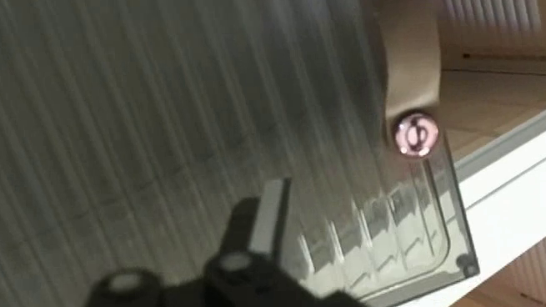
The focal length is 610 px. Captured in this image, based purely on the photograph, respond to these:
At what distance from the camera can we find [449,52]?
550 millimetres

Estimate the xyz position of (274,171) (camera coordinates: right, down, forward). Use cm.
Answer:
(0.1, 0.7, 24.7)

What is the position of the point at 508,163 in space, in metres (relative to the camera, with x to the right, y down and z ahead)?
(0.124, 0.005, 0.311)

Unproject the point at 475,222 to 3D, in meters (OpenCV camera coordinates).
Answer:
(0.105, 0.036, 0.308)

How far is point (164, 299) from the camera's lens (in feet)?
0.369

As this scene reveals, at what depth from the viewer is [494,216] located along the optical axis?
31.4cm

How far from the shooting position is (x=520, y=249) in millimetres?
328

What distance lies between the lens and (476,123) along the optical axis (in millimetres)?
409

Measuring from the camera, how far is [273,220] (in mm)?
136

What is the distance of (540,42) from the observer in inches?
17.55

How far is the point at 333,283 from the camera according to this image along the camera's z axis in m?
0.260

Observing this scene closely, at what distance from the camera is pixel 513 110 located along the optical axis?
0.407m
